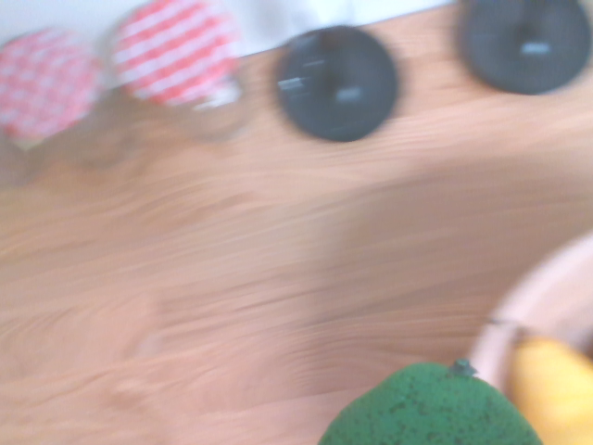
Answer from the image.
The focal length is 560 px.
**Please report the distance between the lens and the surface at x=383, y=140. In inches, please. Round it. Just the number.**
17

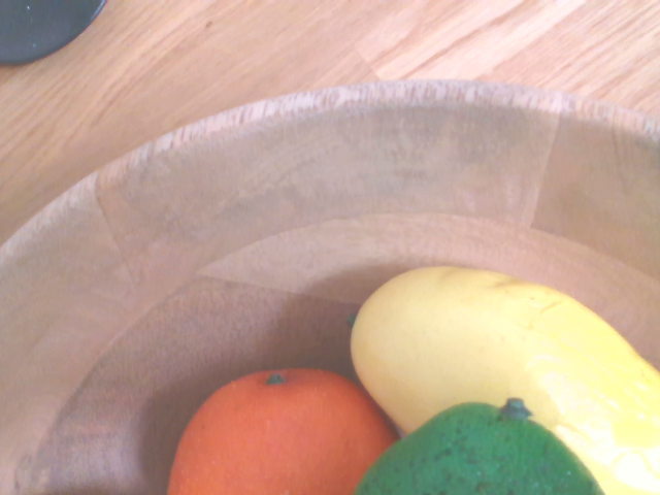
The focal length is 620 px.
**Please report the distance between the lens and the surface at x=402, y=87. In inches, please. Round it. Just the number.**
6

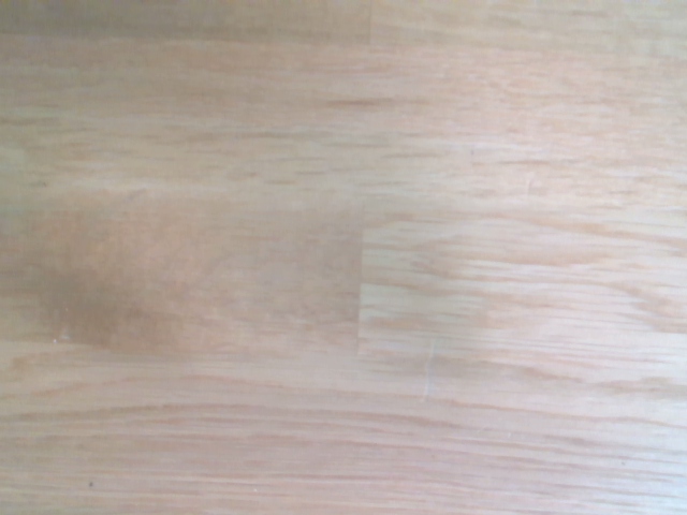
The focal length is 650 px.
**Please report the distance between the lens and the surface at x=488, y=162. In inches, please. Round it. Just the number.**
8

